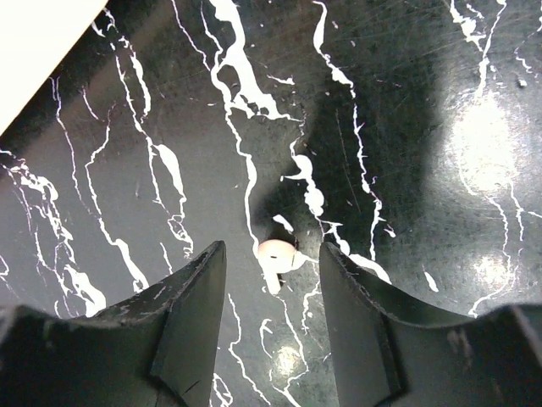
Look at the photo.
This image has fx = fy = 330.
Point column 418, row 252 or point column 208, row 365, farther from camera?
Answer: point column 418, row 252
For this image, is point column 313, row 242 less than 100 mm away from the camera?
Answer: no
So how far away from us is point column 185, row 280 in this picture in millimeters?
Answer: 100
